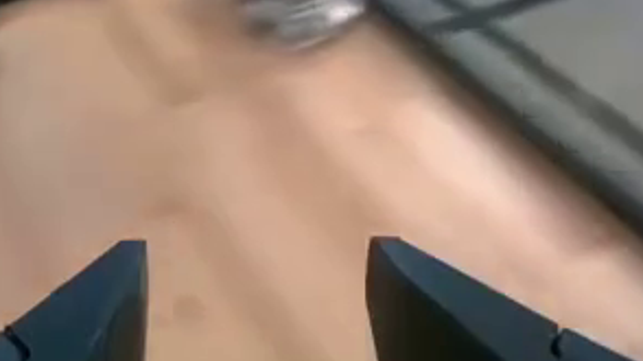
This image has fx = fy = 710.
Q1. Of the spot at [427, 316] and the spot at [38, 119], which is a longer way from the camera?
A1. Out of the spot at [427, 316] and the spot at [38, 119], the one further from the camera is the spot at [38, 119].

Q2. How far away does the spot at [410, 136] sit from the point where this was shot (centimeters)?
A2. The distance from the camera to the spot at [410, 136] is 54 centimeters.

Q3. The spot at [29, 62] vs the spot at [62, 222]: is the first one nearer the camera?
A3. No.

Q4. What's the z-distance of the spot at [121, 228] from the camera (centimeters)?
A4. The distance from the camera to the spot at [121, 228] is 45 centimeters.

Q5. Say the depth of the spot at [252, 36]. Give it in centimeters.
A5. The spot at [252, 36] has a depth from the camera of 61 centimeters.

